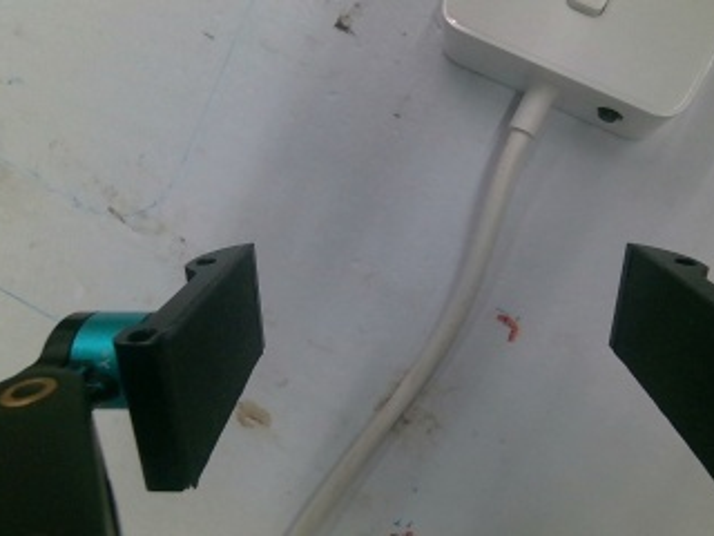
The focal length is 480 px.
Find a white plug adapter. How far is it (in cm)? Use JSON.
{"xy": [623, 52], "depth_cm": 14.9}
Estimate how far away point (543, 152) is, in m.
0.182
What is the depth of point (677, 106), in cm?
14.8
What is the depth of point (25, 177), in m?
0.216
